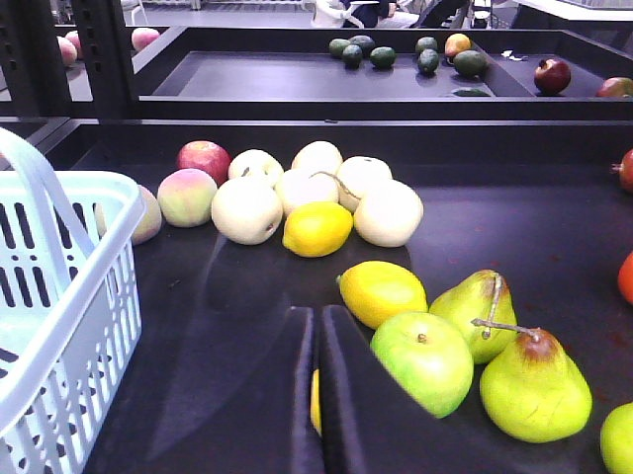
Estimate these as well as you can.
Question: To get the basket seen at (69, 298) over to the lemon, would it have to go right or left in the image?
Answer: Right

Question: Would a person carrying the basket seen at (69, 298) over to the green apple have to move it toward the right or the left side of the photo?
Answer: Right

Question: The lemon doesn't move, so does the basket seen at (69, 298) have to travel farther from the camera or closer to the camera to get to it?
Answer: Farther

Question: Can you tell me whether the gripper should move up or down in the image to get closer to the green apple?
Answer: Down

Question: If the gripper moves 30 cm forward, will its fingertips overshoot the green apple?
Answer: Yes

